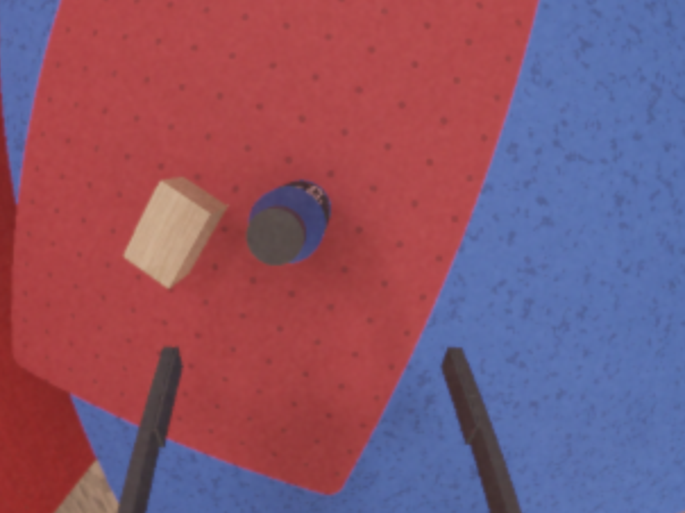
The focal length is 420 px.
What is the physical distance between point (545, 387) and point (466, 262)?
0.488 feet

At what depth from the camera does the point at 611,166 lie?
301 millimetres

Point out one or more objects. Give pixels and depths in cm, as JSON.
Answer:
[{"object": "bottle", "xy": [284, 228], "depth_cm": 21.2}, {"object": "block", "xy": [173, 230], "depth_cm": 28.5}]

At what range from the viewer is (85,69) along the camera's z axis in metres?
0.294

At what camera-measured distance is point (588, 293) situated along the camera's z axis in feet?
1.074

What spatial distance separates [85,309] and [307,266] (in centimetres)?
22.2

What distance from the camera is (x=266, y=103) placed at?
30.1 cm

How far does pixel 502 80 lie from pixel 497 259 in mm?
140

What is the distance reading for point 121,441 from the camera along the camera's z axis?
0.387 m

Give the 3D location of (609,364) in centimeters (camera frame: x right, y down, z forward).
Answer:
(25.9, 9.8, 34.3)

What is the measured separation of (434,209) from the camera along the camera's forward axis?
1.037ft

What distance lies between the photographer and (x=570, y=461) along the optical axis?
1.218ft

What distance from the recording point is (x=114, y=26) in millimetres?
285

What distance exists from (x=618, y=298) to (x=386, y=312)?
21.6cm

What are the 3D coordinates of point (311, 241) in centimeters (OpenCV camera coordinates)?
(-1.7, -0.8, 23.7)
